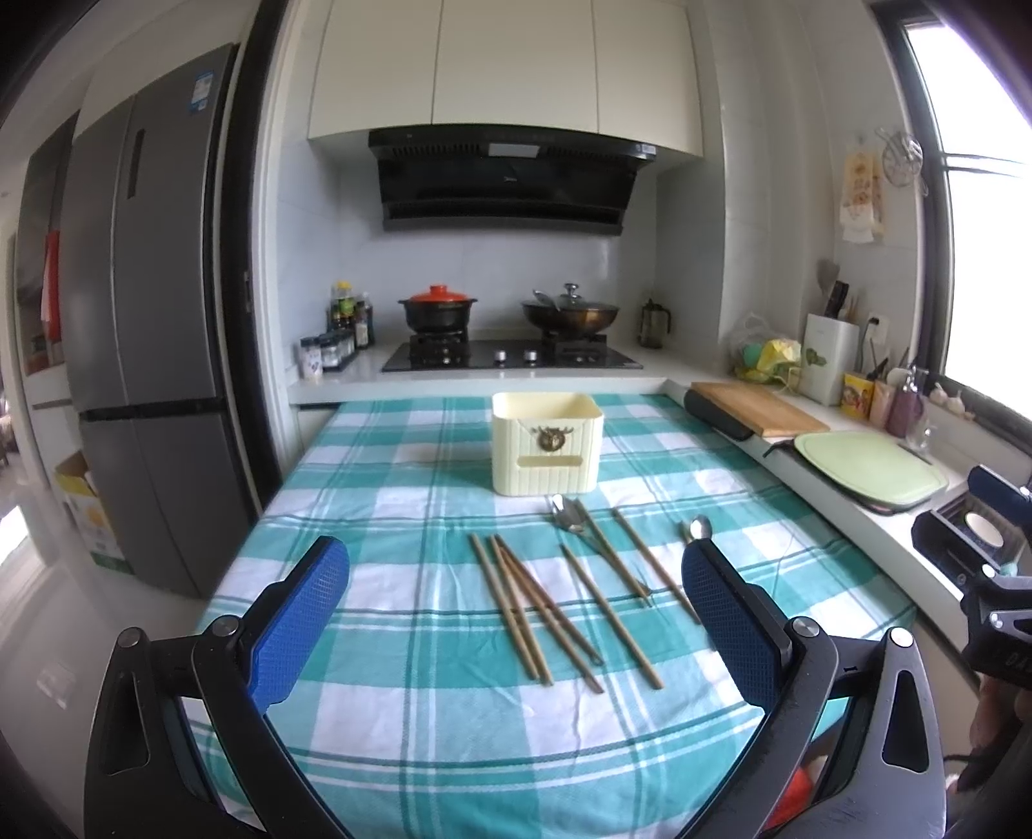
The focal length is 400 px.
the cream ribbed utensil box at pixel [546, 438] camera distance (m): 0.569
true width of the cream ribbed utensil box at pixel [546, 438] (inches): 6.4
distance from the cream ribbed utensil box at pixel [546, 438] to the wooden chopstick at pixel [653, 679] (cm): 35.7
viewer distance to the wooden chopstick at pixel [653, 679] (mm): 295
